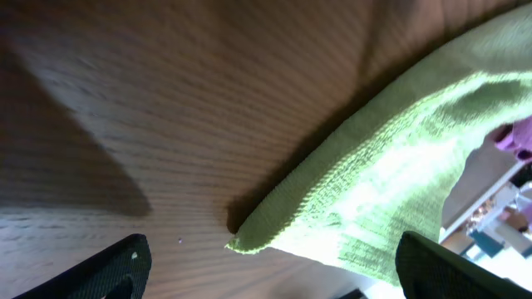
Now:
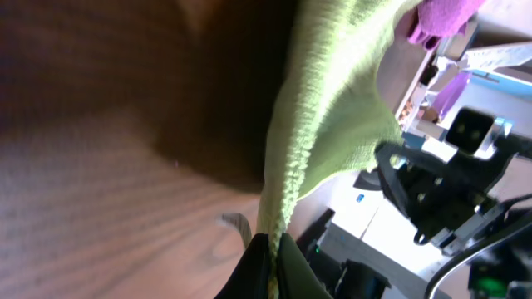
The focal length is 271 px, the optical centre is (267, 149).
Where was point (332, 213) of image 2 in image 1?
[361, 295]
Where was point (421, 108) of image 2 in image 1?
[506, 209]
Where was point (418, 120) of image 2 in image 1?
[500, 221]
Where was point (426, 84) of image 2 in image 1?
[518, 186]
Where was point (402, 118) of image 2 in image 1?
[477, 215]
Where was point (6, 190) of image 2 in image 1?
[20, 251]
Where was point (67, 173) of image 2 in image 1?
[74, 243]
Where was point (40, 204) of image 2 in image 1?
[44, 262]
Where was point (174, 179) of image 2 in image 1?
[175, 253]
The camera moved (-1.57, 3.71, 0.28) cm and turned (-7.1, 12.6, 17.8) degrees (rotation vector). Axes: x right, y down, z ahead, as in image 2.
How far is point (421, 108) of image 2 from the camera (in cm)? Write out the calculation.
In image 1: (506, 209)
Lens distortion: small
Corrected for the turn = (506, 209) rotated by (7.1, -12.6, -17.8) degrees = (417, 113)
Disparity in y = 113 - 108 = 5 px, too small to triangulate
Depth by eye ~ 175.9 cm
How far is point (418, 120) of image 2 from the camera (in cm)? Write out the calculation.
In image 1: (500, 221)
Lens distortion: small
Corrected for the turn = (500, 221) rotated by (7.1, -12.6, -17.8) degrees = (415, 124)
Disparity in y = 124 - 120 = 4 px, too small to triangulate
Depth by eye ~ 175.7 cm
